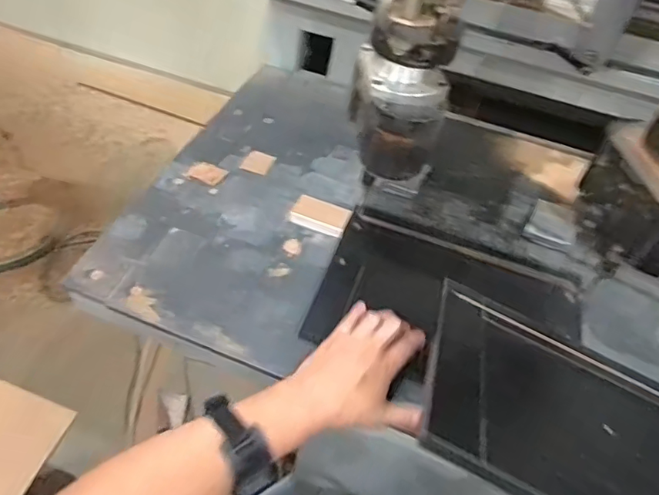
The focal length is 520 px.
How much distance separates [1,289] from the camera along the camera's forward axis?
1.339 meters

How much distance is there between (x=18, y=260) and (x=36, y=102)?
0.742 m

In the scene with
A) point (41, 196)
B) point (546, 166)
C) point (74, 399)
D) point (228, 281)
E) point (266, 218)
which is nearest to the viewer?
point (228, 281)

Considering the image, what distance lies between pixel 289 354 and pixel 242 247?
155 mm

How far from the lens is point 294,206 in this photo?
65.6cm

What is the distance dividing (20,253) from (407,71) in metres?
1.353

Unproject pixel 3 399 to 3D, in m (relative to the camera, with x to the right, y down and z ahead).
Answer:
(-0.349, 0.162, 0.526)

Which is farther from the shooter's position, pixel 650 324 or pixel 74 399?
pixel 74 399

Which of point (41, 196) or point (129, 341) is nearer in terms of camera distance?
point (129, 341)

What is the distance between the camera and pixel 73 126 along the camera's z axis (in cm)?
177.2

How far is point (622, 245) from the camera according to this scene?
512mm

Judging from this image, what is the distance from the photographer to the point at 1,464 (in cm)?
52.3

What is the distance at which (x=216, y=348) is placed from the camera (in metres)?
0.528

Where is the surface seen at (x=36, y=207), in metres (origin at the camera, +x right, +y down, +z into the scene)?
(-0.887, -0.123, 1.496)

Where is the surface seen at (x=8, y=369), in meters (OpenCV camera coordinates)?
(-0.782, 0.298, 1.199)

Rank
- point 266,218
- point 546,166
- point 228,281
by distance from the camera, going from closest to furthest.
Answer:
point 228,281, point 266,218, point 546,166

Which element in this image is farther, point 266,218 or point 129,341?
point 129,341

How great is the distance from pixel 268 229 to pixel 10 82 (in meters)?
1.770

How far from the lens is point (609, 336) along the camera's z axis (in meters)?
0.613

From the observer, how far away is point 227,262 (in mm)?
601

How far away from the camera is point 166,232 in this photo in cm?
61.3

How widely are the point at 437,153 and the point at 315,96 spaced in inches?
9.47

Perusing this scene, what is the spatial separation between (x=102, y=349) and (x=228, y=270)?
0.897 meters
